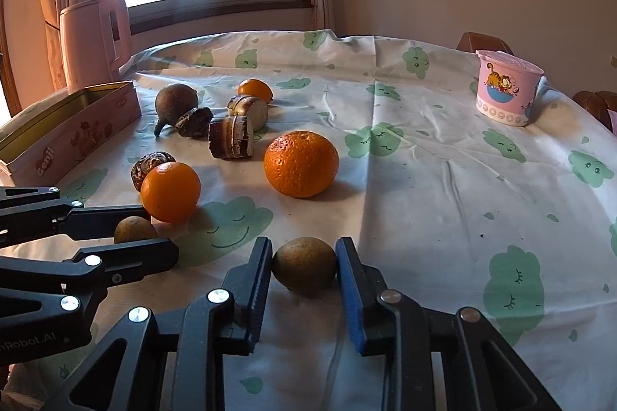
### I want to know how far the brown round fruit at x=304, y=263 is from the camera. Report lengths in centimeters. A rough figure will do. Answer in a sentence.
The camera sees the brown round fruit at x=304, y=263 at a depth of 10cm.

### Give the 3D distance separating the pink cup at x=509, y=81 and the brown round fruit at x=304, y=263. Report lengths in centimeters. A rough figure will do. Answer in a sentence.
The direct distance between the pink cup at x=509, y=81 and the brown round fruit at x=304, y=263 works out to 33cm.

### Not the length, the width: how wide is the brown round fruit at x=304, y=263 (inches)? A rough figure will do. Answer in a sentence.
The true width of the brown round fruit at x=304, y=263 is 1in.

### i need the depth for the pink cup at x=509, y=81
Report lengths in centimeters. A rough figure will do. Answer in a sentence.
In camera coordinates, the pink cup at x=509, y=81 has a depth of 24cm.

